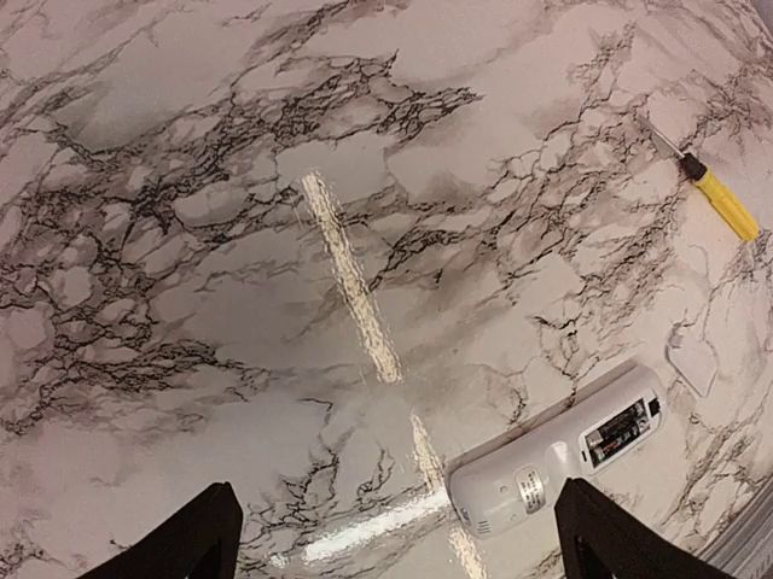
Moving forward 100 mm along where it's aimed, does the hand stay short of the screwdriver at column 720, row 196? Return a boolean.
True
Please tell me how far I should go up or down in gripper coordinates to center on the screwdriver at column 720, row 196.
Up: 62 mm
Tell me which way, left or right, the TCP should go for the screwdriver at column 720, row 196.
right
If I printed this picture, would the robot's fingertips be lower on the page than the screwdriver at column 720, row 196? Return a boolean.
True
